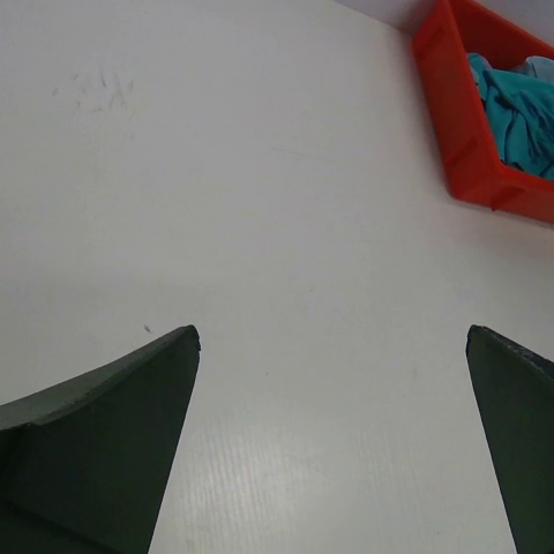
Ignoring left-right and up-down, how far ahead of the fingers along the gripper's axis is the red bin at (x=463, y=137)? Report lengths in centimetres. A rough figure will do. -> 37 cm
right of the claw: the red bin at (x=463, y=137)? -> yes
